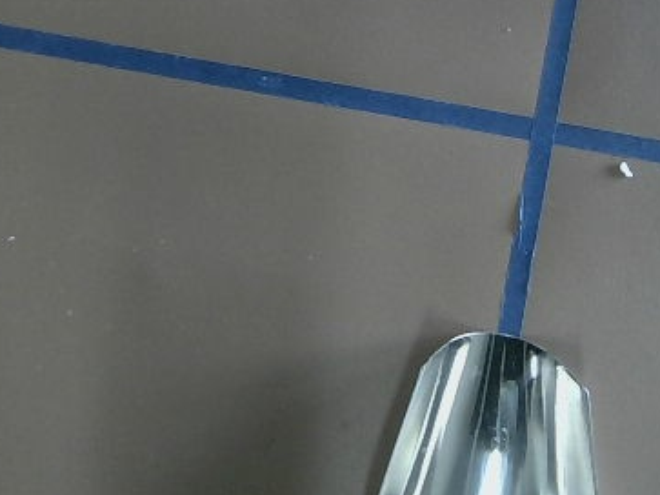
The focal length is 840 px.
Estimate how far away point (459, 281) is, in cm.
36.1
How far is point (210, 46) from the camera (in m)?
0.362
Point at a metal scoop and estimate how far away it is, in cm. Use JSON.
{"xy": [488, 486], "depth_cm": 33.5}
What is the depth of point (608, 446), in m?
0.361
